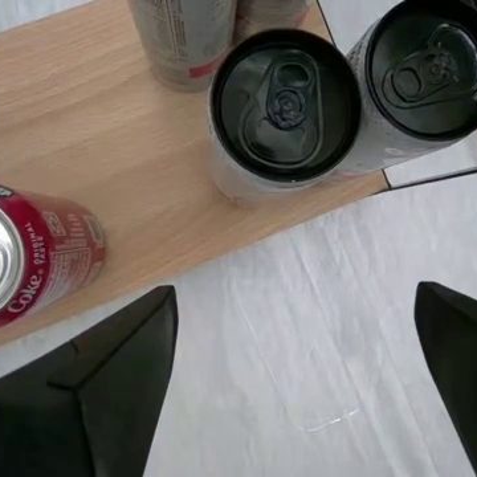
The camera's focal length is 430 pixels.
If the photo were rotated 90 degrees counterclockwise, would the black-topped can @ [282, 98] appear above or below the silver can @ [186, 27]?
above

If you edit the photo so the silver can @ [186, 27] and the black-topped can @ [282, 98] trade places, would the silver can @ [186, 27] then be on the left or right of the black-topped can @ [282, 98]?
right

